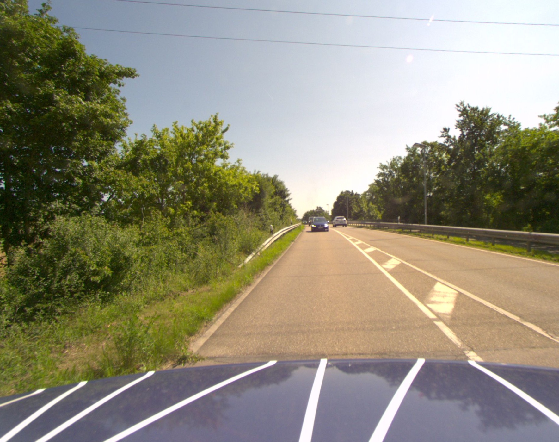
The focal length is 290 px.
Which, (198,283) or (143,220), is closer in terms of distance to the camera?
(198,283)

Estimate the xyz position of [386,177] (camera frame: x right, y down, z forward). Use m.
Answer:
(15.37, -6.17, 38.46)

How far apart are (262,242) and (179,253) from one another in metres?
3.58

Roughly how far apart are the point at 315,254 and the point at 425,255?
452cm

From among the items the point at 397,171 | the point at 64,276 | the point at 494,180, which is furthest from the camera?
the point at 397,171

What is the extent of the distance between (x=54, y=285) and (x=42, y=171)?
5389mm

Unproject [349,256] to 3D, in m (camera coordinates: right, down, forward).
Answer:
(2.99, 1.46, 11.53)

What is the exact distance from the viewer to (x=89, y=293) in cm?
597

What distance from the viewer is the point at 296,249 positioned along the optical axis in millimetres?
14472

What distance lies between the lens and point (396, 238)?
18.8 m

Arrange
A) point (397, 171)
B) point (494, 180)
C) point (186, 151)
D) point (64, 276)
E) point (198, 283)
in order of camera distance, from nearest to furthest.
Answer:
point (64, 276) < point (198, 283) < point (186, 151) < point (494, 180) < point (397, 171)

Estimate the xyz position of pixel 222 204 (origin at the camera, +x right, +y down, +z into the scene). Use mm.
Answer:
(-2608, -826, 14752)

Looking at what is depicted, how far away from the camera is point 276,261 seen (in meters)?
10.3

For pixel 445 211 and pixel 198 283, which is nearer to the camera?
pixel 198 283

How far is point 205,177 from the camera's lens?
13952mm

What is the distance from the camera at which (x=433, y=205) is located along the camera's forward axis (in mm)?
28225

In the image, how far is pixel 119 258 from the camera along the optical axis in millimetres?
6038

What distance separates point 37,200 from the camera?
9050mm

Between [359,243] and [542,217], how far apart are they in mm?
11125

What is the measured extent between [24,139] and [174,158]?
4.04 m

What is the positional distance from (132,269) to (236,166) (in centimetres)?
1142

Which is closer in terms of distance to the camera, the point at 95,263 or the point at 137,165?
the point at 95,263

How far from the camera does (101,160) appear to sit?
10223mm
